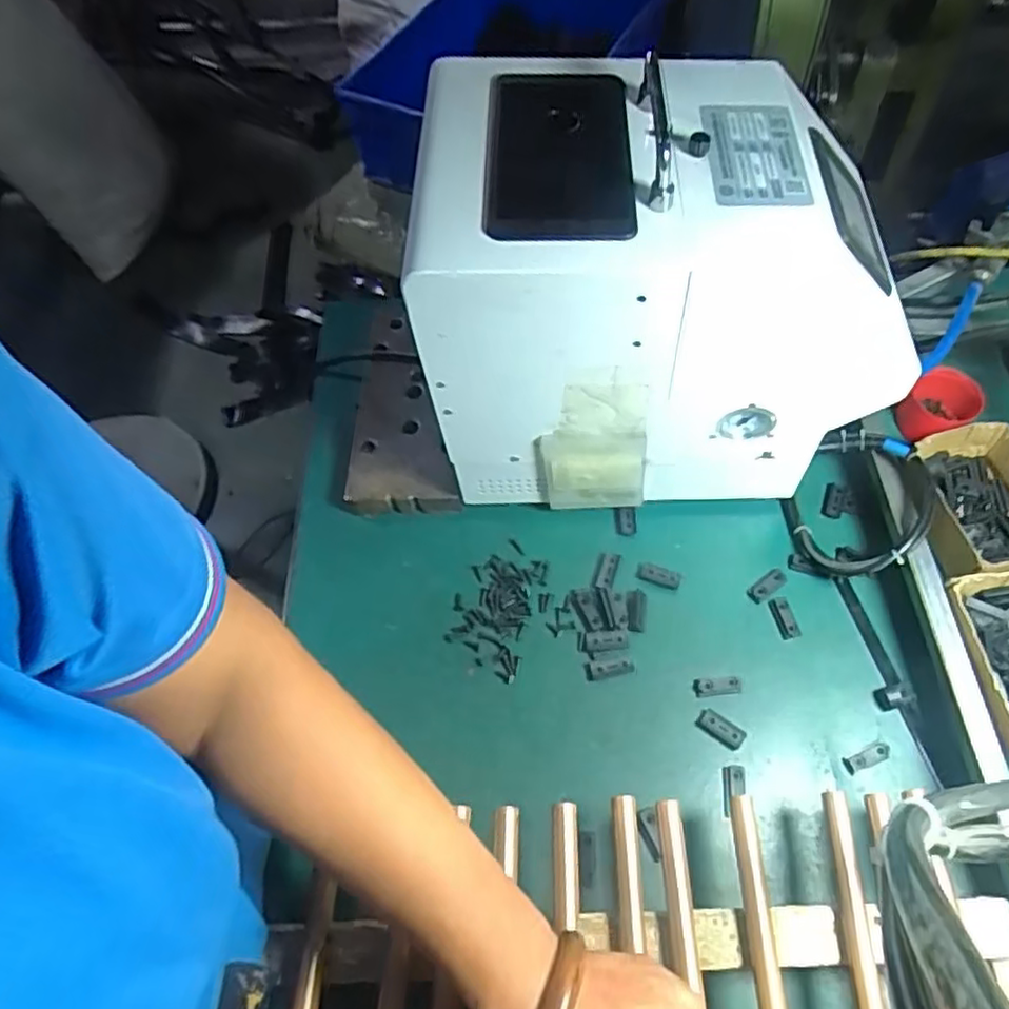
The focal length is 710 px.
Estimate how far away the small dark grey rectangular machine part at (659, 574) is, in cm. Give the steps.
Edge pixels: (637, 569), (680, 583)
Real size ≈ 4.0 cm
Apparent size = √((680 − 637)² + (583 − 569)²) = 45 px
Depth = focal length × real size ÷ apparent size = 710 × 4.0 ÷ 45 = 63.1 cm
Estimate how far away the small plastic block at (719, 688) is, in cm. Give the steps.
Edge pixels: (692, 688), (741, 684)
Real size ≈ 4.0 cm
Apparent size = √((741 − 692)² + (688 − 684)²) = 49 px
Depth = focal length × real size ÷ apparent size = 710 × 4.0 ÷ 49 = 58.0 cm
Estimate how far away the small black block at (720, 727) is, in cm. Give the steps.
Edge pixels: (699, 714), (743, 743)
Real size ≈ 4.2 cm
Apparent size = √((743 − 699)² + (743 − 714)²) = 53 px
Depth = focal length × real size ÷ apparent size = 710 × 4.2 ÷ 53 = 56.3 cm
